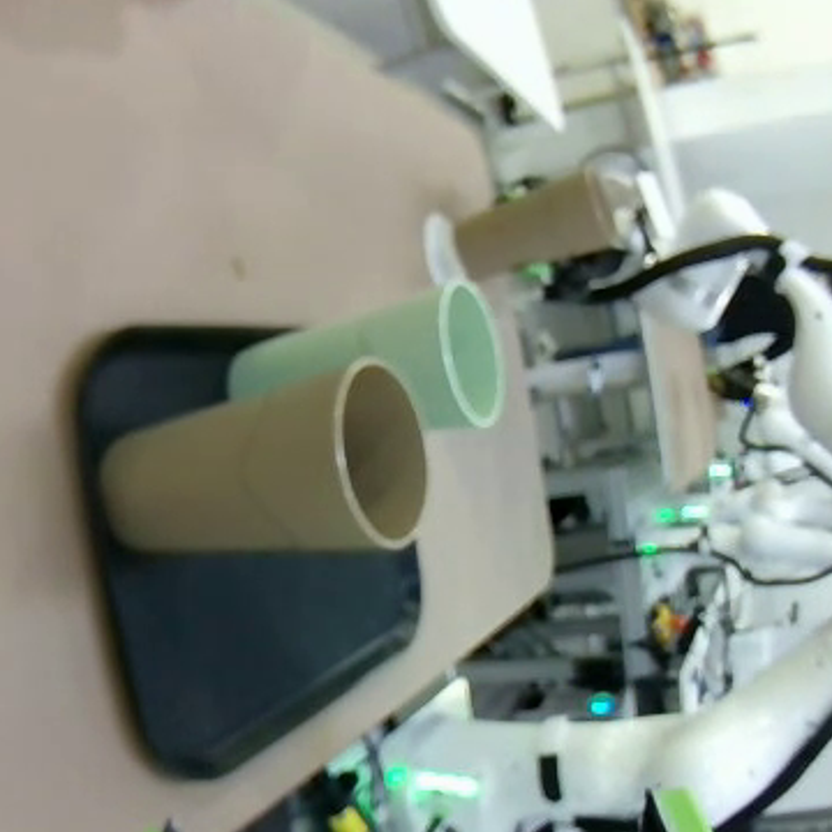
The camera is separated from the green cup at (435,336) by 0.447 m.
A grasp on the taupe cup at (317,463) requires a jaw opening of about 0.070 m.
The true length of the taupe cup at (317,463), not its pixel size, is 0.166 m.
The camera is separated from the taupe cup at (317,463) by 0.348 m.
